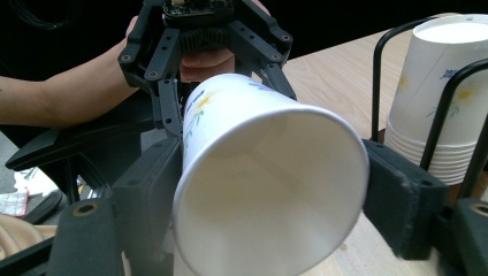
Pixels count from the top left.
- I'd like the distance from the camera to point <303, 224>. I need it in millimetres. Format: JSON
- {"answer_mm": 96}
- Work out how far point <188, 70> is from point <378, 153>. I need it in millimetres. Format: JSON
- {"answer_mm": 165}
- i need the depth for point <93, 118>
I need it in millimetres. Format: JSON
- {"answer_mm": 392}
